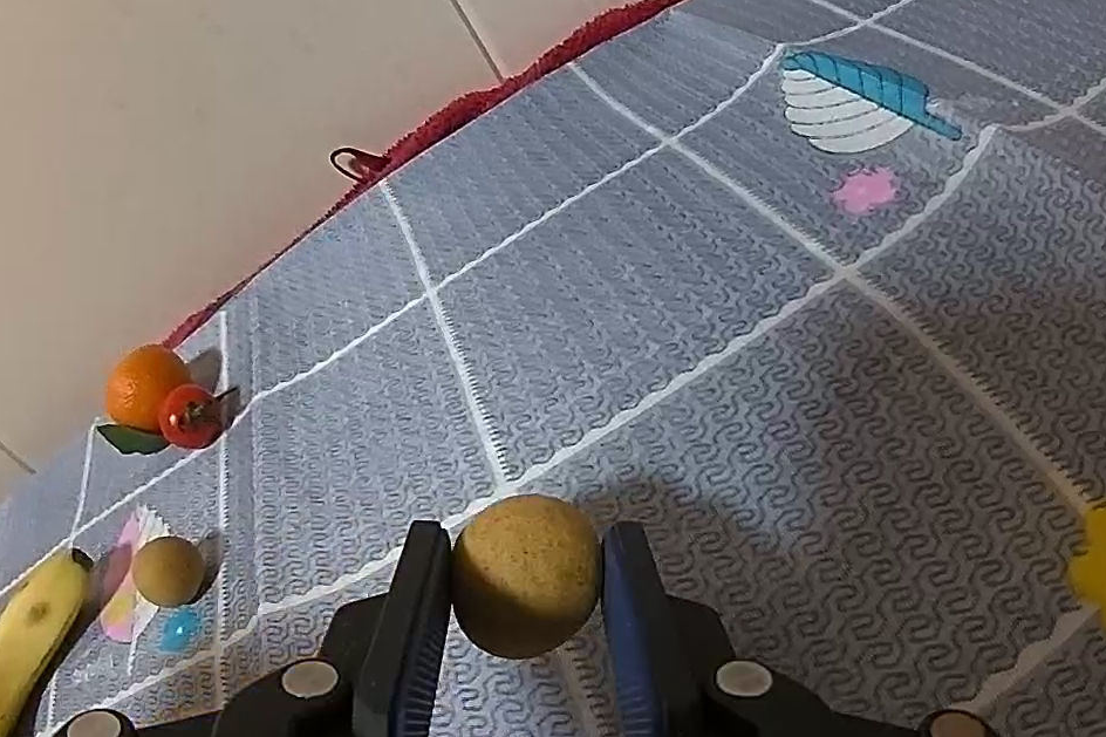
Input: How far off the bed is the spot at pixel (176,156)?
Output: 7.5 centimeters
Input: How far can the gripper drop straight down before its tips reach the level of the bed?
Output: 3.3 centimeters
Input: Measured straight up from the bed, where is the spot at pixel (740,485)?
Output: 0.0 centimeters
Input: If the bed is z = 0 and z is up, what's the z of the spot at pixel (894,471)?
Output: 0.0 centimeters
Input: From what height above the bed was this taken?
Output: 13.7 centimeters
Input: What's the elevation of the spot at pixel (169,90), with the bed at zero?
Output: 10.6 centimeters
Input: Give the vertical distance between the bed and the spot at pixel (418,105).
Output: 1.8 centimeters
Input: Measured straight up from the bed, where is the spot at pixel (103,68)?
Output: 13.9 centimeters
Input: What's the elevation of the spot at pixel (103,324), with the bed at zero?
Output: 2.9 centimeters
